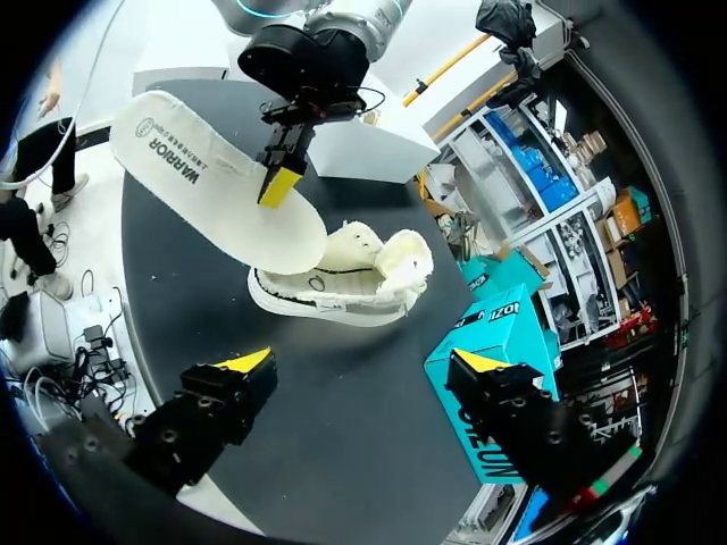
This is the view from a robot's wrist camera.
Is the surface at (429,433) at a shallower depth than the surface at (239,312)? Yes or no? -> No
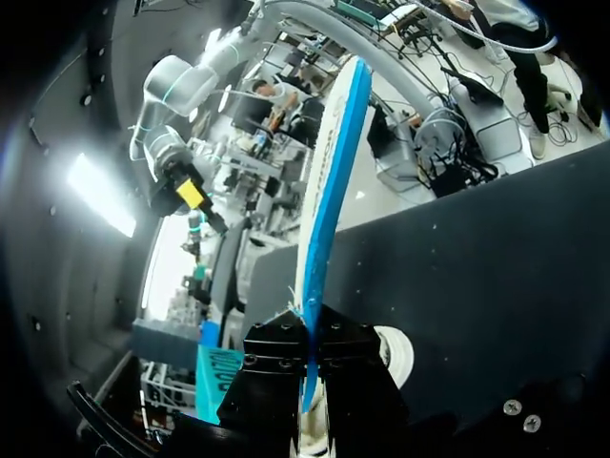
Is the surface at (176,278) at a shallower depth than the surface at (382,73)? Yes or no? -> No
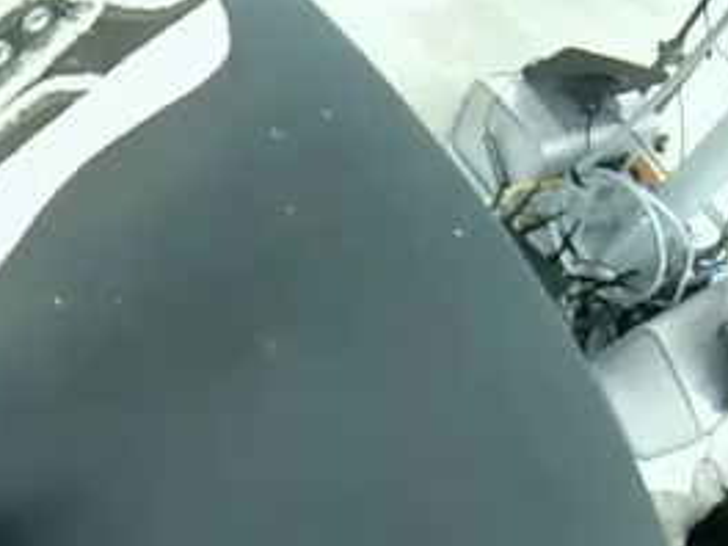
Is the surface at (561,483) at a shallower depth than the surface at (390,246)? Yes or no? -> Yes
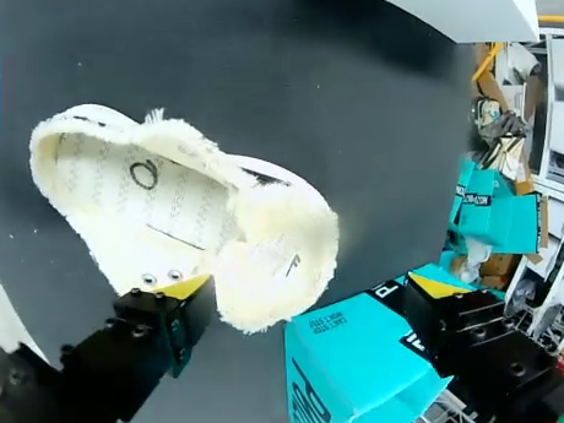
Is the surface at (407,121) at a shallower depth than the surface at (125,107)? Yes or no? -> No
